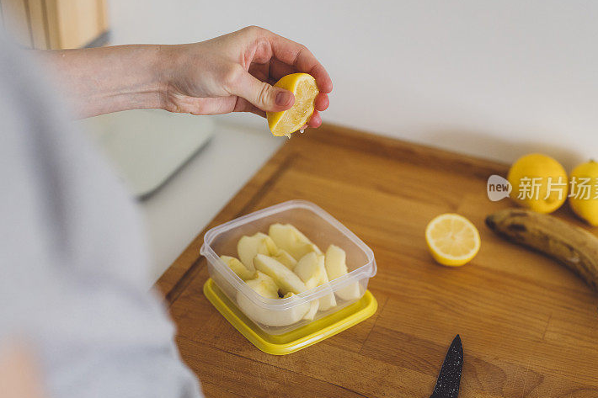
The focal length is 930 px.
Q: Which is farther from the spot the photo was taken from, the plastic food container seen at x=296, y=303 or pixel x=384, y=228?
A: Pixel x=384, y=228 is more distant.
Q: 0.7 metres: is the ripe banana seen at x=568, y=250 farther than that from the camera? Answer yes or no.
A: Yes.
